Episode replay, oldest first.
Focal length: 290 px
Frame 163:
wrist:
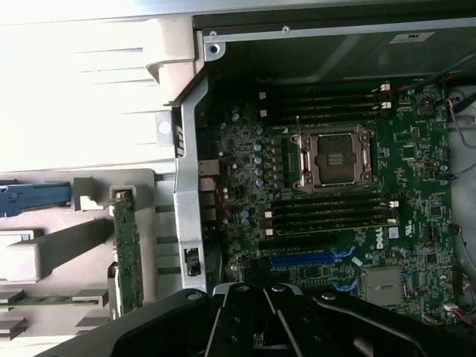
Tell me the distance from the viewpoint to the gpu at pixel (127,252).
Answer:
0.310 m.
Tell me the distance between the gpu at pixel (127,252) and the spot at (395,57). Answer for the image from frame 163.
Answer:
0.338 m.
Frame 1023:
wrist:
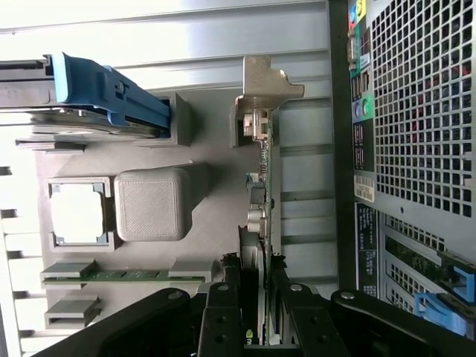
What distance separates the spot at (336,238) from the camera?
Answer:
0.249 m.
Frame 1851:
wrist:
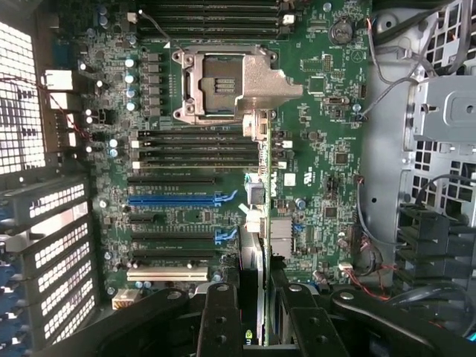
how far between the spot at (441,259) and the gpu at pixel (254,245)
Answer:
0.195 m.
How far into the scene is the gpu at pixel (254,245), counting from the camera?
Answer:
0.149 m.
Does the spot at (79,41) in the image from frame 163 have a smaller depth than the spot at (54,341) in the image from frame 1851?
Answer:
No.
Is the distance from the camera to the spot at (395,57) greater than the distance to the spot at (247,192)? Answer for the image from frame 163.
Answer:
No.
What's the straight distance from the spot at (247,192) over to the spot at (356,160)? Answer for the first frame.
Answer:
0.134 m.
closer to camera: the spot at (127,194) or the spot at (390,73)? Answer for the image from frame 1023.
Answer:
The spot at (127,194).
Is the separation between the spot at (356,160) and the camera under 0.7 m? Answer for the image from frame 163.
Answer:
Yes.
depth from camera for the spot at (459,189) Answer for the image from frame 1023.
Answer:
0.120 m.
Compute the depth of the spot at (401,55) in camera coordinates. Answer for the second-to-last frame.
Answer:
0.158 m.
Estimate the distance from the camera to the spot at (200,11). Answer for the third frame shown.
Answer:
0.278 m.
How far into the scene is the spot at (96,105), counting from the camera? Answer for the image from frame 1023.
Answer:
0.108 m.
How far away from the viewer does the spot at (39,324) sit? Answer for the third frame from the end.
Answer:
0.365 m.
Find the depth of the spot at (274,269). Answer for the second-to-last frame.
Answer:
0.140 m.
